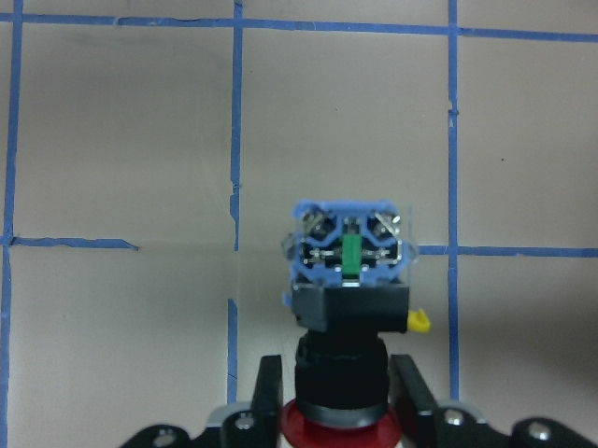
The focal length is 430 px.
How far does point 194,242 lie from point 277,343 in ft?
0.46

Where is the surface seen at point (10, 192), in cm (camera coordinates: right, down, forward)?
(-31.3, -3.3, 46.0)

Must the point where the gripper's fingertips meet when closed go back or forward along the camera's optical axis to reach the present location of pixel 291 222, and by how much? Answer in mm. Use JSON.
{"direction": "forward", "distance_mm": 310}

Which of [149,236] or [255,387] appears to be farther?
[149,236]

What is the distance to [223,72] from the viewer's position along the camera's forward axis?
47.5cm

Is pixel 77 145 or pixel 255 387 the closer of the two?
pixel 255 387

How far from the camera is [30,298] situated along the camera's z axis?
45.7 cm

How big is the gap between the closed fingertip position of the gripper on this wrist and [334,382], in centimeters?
4.0

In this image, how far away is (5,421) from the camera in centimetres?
45.1

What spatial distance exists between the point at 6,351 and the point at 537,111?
636mm

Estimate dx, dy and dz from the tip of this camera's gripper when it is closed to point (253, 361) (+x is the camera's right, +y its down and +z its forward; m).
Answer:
(-0.065, 0.090, 0.302)

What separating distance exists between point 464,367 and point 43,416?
0.45 m

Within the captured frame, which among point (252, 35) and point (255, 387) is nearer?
point (255, 387)

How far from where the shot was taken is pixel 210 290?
46.4cm

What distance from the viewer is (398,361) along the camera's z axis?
5.87 inches

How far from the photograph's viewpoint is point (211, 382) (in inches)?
18.11

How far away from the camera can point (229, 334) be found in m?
0.46

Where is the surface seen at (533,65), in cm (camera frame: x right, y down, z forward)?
(26.1, -17.9, 48.9)

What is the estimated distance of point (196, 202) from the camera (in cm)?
46.8

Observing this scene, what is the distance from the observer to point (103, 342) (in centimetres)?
45.8

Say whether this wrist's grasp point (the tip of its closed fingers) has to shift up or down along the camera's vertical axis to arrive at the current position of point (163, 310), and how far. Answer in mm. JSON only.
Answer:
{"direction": "down", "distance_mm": 35}

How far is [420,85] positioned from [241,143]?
21.0 cm

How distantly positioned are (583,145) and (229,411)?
51.8 centimetres

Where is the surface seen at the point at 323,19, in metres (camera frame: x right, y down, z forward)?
(0.023, -0.228, 0.482)

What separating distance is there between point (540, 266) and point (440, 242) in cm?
11.6
